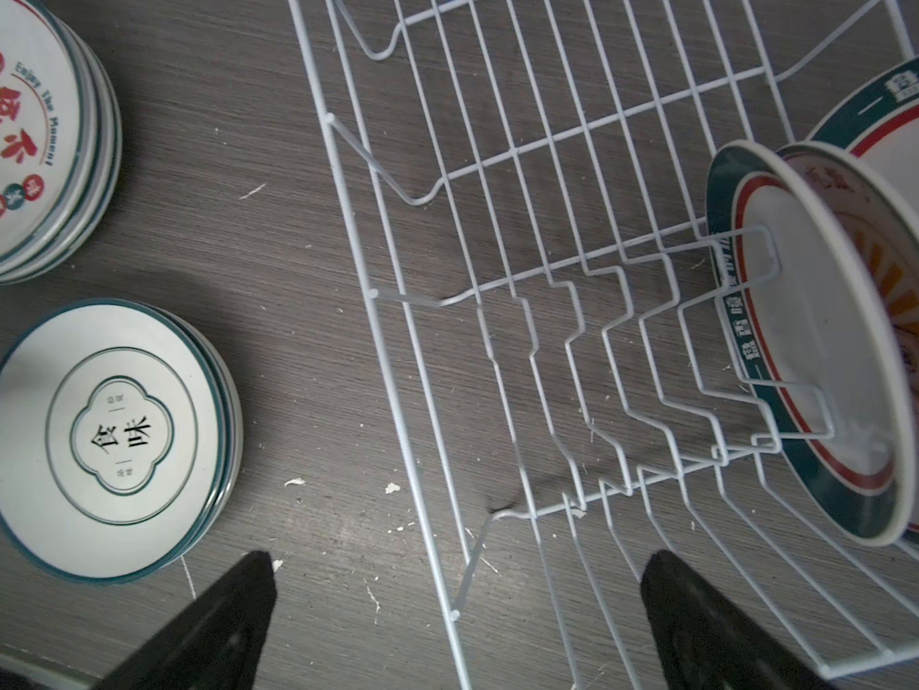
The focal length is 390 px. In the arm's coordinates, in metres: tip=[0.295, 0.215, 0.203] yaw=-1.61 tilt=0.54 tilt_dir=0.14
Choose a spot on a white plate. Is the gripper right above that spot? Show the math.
White plate: pixel (852, 470)
Spot straight below the gripper: (495, 441)
Offset right in the image ≈ 0.160 m
Offset up in the image ≈ 0.008 m, ignoring height (the point only appears below the landing spot because of the viewpoint)
Image right, in the arm's axes = (cos(yaw), sin(yaw)) = (cos(-1.61), sin(-1.61)) = (-0.039, -0.999)
Image up, in the arm's axes = (-sin(yaw), cos(yaw)) = (0.999, -0.039)
Move = offset right · image right + offset up · image up = 0.160 · (-0.039, -0.999) + 0.008 · (0.999, -0.039) = (0.002, -0.160) m
Goal = tip + move = (0.295, 0.215) + (0.002, -0.160) = (0.297, 0.055) m
Distance to move = √(0.002² + (-0.160)²) = 0.160 m
Lined up (within 0.02 m)? 0.160 ≥ 0.02, so no
